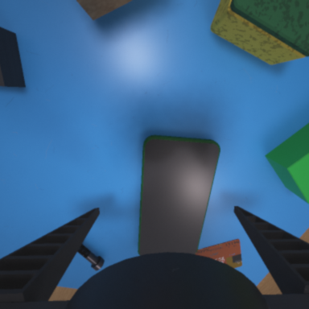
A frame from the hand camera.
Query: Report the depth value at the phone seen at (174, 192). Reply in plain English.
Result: From the lens, the phone seen at (174, 192) is about 15.3 cm away.
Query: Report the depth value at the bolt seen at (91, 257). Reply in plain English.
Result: From the lens, the bolt seen at (91, 257) is about 18.2 cm away.
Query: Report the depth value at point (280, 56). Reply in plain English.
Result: From the lens, point (280, 56) is about 9.9 cm away.
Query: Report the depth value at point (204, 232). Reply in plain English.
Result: From the lens, point (204, 232) is about 18.4 cm away.
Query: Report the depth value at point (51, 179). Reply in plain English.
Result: From the lens, point (51, 179) is about 15.6 cm away.
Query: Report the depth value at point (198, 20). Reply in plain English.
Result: From the lens, point (198, 20) is about 11.0 cm away.
